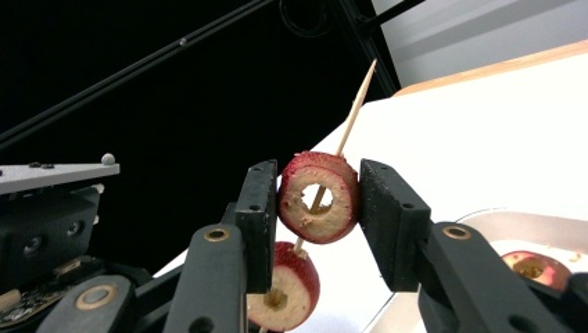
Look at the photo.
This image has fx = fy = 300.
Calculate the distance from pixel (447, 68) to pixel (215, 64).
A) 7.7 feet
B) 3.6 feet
B
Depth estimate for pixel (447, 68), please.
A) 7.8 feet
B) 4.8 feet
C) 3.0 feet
B
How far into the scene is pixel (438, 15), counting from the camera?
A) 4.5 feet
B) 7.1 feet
A
